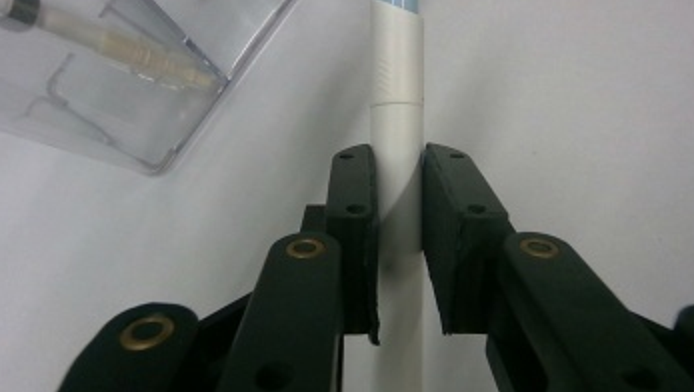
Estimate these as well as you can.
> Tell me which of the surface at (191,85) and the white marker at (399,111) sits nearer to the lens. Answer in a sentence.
Of the surface at (191,85) and the white marker at (399,111), the shallower in depth is the white marker at (399,111).
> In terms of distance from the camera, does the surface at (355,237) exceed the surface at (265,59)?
no
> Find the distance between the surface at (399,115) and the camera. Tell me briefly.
The surface at (399,115) sits 90 millimetres from the camera.
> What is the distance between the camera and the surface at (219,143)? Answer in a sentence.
The range from the camera to the surface at (219,143) is 157 millimetres.
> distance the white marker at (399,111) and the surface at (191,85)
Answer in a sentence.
The surface at (191,85) lies at a distance from the white marker at (399,111) of about 81 millimetres.
